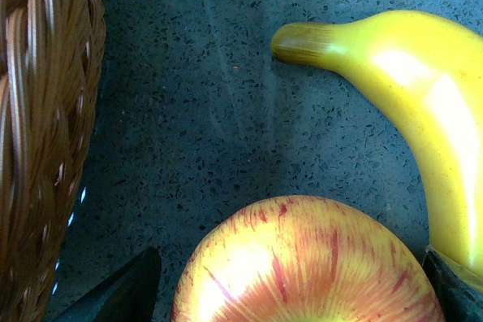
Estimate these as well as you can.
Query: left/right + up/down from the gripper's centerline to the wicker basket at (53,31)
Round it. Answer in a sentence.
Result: Lining up the fingers on the wicker basket means moving them 5 centimetres to the left and 6 centimetres up.
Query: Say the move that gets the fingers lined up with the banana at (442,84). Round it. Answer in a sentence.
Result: Depth aside, aligning with the banana at (442,84) needs a move of 5 centimetres to the right and 5 centimetres up.
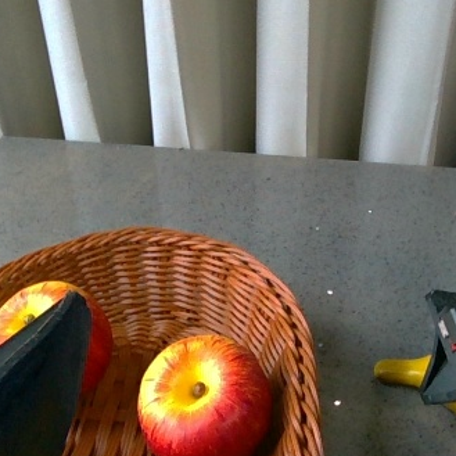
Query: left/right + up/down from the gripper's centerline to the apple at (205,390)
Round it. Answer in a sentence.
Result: Lining up the fingers on the apple at (205,390) means moving them 4 centimetres to the left and 16 centimetres down.
